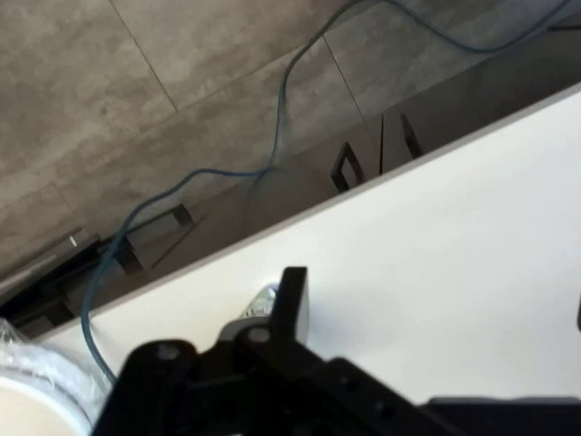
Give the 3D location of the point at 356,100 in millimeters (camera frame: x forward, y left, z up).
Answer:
(1412, -186, 328)

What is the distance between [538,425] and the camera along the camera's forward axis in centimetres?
8.4

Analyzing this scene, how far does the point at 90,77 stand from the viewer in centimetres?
154.6

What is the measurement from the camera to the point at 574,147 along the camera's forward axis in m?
0.498

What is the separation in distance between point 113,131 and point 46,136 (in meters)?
0.215

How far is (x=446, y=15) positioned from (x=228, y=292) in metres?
1.032

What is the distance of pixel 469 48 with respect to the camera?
51.76 inches

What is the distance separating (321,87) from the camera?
1422mm

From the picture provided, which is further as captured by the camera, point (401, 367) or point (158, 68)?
point (158, 68)

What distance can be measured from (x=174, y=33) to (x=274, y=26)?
0.281 metres

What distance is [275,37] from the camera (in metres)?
1.403

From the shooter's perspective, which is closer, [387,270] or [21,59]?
[387,270]

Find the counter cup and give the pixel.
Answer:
(262, 303)

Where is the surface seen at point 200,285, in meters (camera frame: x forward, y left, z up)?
(0.639, 0.109, -0.083)

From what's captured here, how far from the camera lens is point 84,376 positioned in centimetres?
68.6

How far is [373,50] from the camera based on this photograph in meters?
1.365

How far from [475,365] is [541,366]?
80 mm

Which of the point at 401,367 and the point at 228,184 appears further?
the point at 228,184
